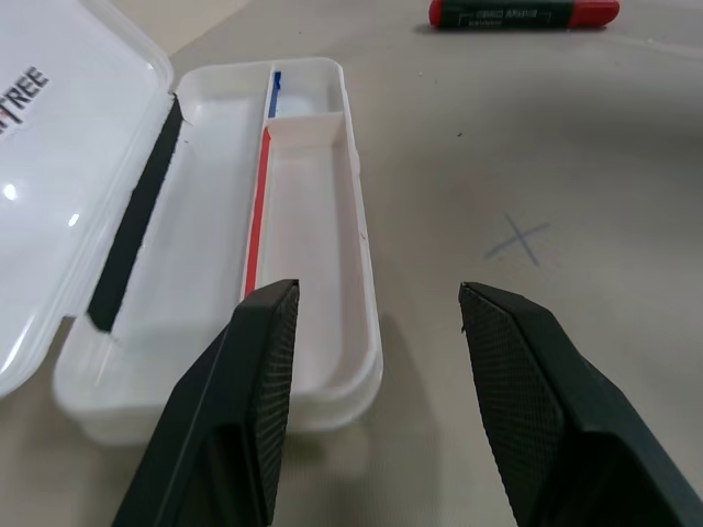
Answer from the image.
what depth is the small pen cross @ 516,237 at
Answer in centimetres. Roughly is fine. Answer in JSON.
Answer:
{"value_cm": 16}
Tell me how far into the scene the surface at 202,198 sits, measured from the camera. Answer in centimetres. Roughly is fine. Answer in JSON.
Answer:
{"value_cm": 18}
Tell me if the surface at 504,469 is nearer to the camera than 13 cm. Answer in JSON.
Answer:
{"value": true}
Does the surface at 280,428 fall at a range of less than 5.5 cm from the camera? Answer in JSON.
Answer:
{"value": false}
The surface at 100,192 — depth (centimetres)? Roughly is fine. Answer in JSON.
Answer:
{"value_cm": 14}
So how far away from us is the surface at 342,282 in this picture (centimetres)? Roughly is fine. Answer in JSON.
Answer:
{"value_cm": 15}
